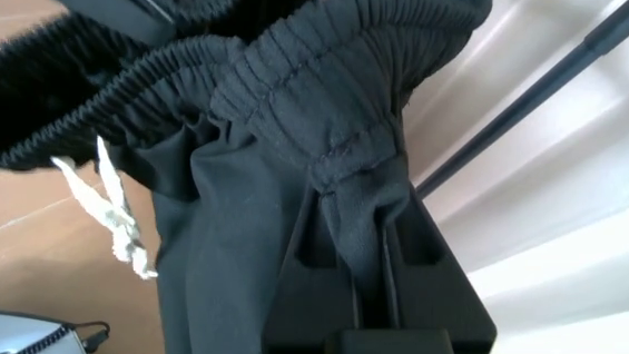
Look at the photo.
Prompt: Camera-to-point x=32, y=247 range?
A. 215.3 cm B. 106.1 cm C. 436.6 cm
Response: B

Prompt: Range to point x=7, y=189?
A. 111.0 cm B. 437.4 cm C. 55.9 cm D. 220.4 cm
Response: A

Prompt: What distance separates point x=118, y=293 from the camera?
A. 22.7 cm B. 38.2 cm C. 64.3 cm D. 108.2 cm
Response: D

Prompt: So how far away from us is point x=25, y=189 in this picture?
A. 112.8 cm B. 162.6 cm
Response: A

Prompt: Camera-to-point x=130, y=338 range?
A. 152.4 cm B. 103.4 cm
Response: B

